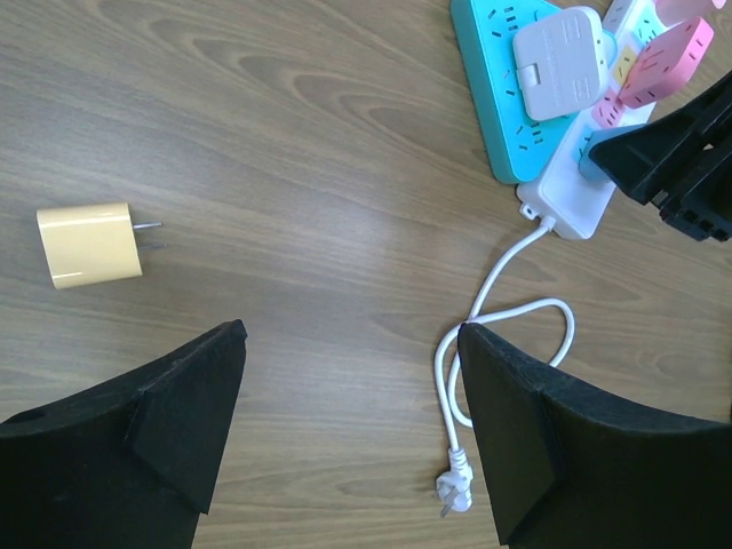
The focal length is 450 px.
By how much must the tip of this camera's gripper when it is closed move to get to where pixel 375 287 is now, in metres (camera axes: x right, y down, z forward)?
(0.011, -0.011, 0.189)

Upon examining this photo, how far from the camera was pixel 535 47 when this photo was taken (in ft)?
1.003

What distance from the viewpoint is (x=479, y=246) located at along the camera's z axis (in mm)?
377

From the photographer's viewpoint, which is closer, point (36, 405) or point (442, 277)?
point (36, 405)

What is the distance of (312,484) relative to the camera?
13.25 inches

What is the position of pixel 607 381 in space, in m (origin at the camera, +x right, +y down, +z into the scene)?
(0.256, 0.108, 0.476)

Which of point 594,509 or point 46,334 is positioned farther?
point 46,334

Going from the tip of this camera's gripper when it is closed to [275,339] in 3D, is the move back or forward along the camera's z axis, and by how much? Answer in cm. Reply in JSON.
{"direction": "forward", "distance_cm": 16.0}

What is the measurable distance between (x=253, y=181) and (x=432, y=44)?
0.173m

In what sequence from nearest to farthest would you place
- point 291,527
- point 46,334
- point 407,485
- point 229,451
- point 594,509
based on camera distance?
point 594,509 → point 46,334 → point 229,451 → point 291,527 → point 407,485

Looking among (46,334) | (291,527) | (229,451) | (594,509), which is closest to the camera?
(594,509)

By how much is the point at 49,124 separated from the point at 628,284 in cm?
51.1

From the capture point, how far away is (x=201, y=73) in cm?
26.9

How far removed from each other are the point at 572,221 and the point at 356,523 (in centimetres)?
30.8

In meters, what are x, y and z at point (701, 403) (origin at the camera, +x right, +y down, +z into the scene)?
(0.424, 0.156, 0.565)

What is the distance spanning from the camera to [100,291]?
0.260 m

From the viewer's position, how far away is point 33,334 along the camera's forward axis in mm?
248

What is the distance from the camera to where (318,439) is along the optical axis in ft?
1.095

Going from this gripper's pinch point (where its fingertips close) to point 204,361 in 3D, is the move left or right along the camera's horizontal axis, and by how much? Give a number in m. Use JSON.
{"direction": "left", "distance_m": 0.036}

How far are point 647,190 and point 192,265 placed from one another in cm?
30.5

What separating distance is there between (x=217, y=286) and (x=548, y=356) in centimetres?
31.3

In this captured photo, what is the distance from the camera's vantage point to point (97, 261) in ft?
0.767

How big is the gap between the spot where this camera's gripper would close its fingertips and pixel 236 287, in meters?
0.167

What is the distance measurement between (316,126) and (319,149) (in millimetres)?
15

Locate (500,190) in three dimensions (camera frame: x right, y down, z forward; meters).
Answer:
(0.111, -0.077, 0.379)

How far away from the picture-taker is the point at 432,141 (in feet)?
1.130

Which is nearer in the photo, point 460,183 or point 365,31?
point 365,31
